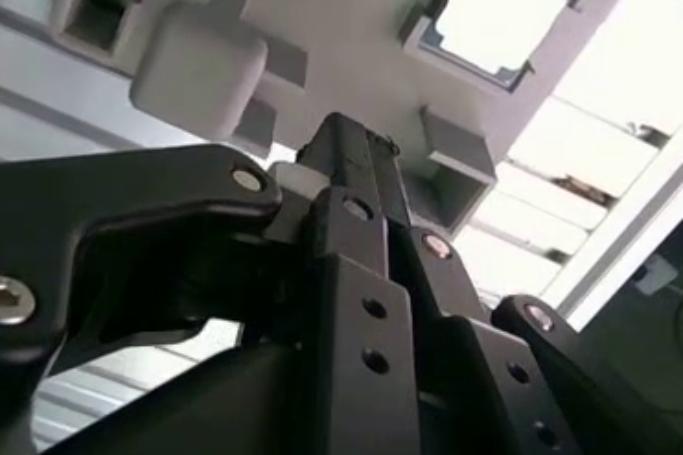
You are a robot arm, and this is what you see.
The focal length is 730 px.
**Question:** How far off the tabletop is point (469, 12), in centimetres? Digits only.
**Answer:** 1.8

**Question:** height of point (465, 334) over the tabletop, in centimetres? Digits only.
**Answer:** 23.9

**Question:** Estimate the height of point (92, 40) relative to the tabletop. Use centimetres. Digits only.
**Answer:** 3.4

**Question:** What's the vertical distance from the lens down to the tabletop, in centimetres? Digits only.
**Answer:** 31.2

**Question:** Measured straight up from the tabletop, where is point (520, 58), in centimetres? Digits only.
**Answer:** 1.9

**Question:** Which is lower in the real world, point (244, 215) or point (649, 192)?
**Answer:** point (649, 192)

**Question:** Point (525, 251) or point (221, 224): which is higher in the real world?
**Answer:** point (221, 224)

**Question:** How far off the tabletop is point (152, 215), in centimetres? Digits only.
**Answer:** 23.4

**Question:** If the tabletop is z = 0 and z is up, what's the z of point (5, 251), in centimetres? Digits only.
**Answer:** 25.1

